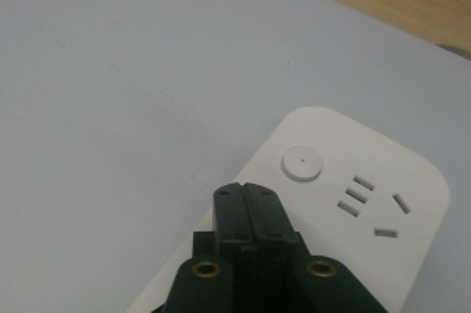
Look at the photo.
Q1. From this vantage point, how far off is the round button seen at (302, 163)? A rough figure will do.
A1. 13 centimetres

